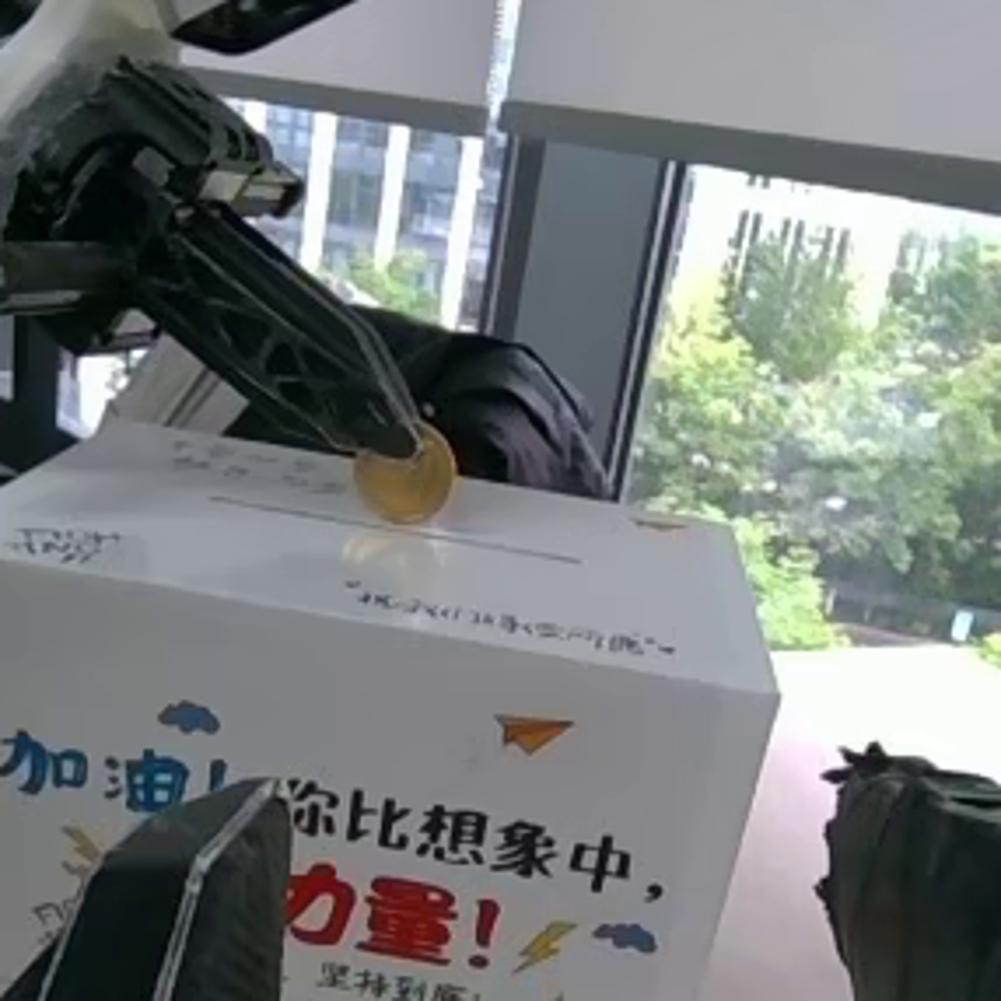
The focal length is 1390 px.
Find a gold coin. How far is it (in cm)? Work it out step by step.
Position in the image: (404, 488)
Edge pixels: (365, 498), (454, 457)
Size in the image = √((454 − 365)² + (498 − 457)²) = 98 px
Real size ≈ 2.3 cm
Depth = focal length × real size ÷ size in the image = 1390 × 2.3 ÷ 98 = 32.6 cm
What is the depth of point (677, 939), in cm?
28.9
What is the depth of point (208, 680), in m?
0.28
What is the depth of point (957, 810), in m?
0.08
